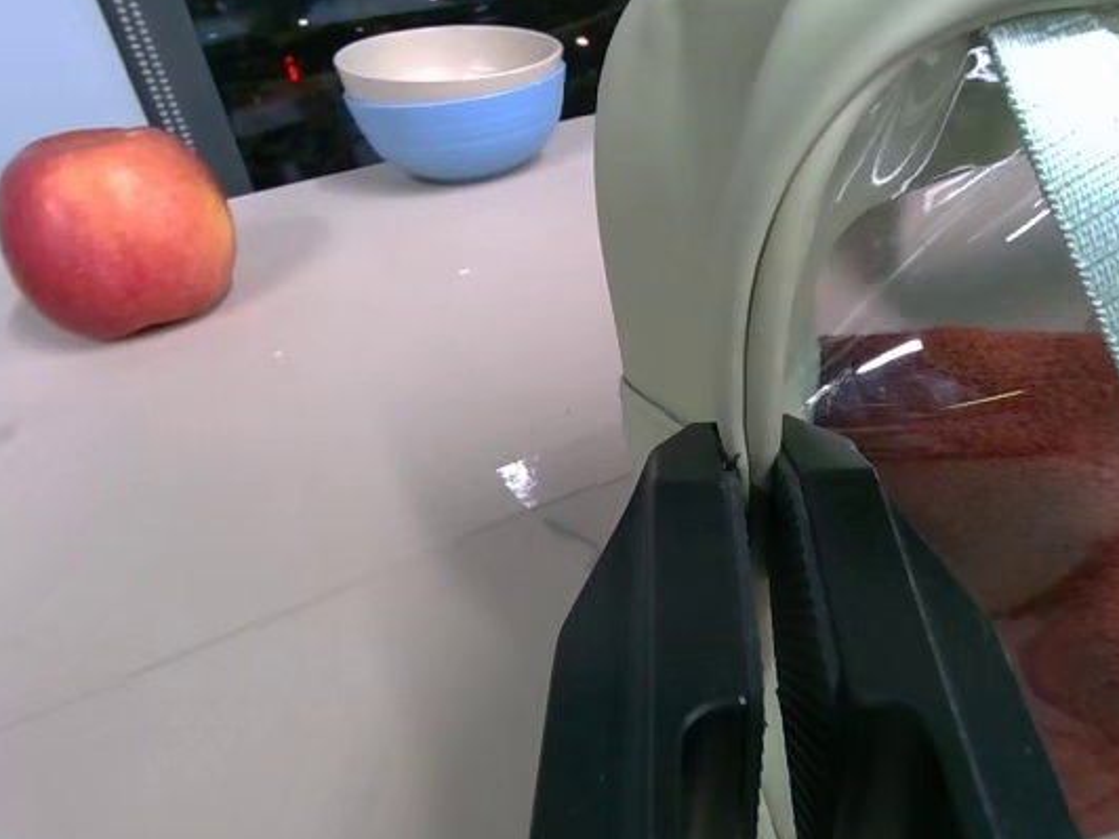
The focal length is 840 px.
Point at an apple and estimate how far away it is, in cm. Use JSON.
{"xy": [114, 228], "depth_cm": 33.6}
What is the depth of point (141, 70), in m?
0.654
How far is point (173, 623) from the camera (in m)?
0.219
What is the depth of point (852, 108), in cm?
8.4
